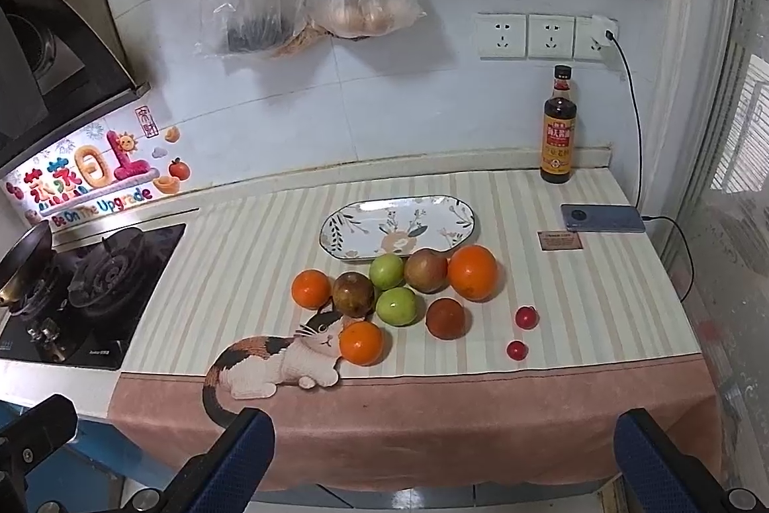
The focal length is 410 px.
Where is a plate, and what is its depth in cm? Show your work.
Position in the image: (404, 225)
Edges: (319, 235), (473, 219)
Size in the image = sqrt((473 - 319)^2 + (235 - 219)^2) = 155 px
True size: about 27.7 cm
Depth = focal length * true size / size in the image = 410 * 27.7 / 155 = 73.3 cm
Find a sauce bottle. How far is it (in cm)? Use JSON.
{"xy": [558, 114], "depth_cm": 68.2}
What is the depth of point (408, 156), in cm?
82.0
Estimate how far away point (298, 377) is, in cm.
55.3
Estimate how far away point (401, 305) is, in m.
0.57
